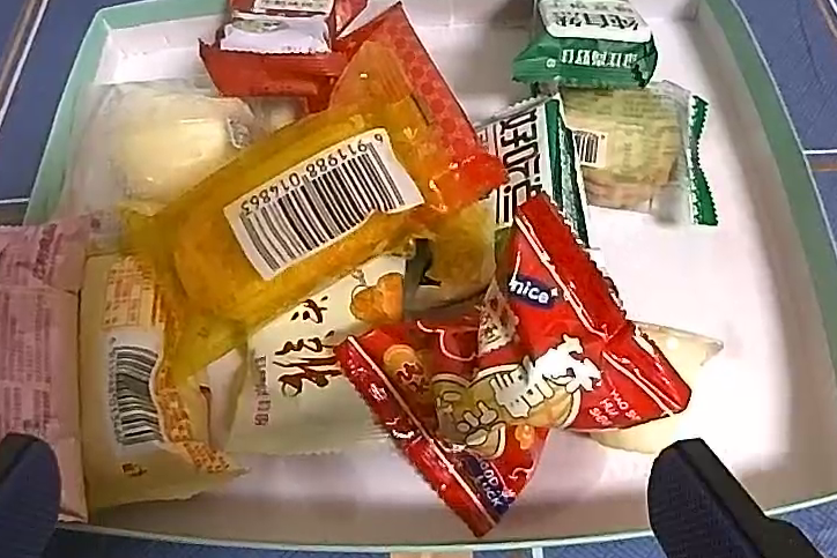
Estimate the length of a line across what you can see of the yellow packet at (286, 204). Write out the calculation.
True size ≈ 9.6 cm
Opposite edges: (156, 286), (426, 117)
Size in the image = √((426 - 156)² + (286 - 117)²) = 319 px
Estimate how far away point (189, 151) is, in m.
0.246
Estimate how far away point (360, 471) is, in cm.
21.8
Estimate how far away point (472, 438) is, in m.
0.178
